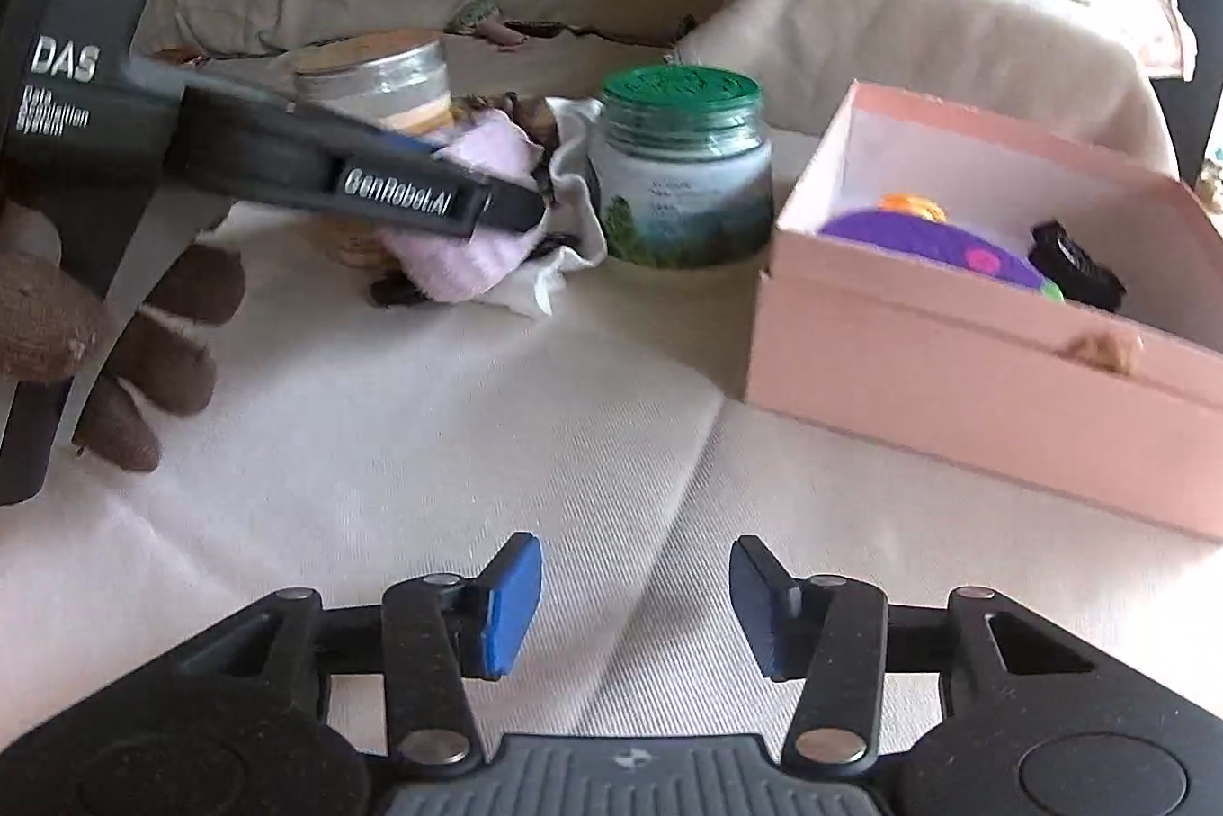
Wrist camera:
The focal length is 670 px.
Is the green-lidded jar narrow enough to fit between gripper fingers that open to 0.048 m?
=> No.
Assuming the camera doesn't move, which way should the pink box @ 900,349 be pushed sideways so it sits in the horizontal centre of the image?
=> Left.
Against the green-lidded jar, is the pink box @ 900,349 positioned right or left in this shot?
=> Right.
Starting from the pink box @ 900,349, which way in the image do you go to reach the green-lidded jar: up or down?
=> Up.
